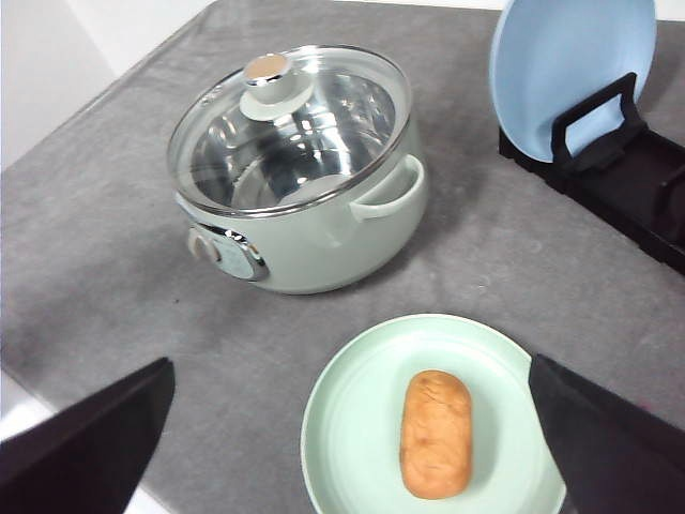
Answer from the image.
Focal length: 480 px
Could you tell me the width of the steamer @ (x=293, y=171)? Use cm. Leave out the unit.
22.6

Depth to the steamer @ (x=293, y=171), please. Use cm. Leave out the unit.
57.7

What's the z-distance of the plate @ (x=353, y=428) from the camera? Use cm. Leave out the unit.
39.7

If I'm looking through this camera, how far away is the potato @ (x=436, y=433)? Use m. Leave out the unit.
0.336

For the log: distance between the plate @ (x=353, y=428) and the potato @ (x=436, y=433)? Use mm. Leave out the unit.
86

